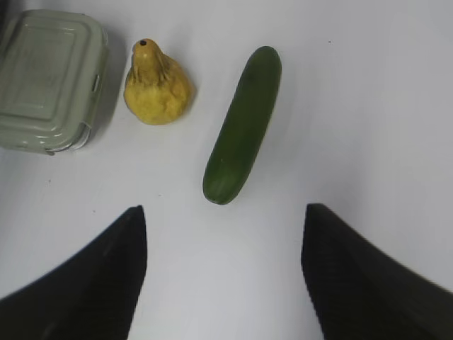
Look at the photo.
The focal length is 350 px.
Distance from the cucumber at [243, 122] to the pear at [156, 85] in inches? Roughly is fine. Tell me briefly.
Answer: Roughly 4 inches.
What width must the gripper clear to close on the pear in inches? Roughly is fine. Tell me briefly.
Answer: 3 inches wide.
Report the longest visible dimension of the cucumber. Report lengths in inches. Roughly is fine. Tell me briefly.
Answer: Probably 7 inches.
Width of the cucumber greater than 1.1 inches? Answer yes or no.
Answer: Yes.
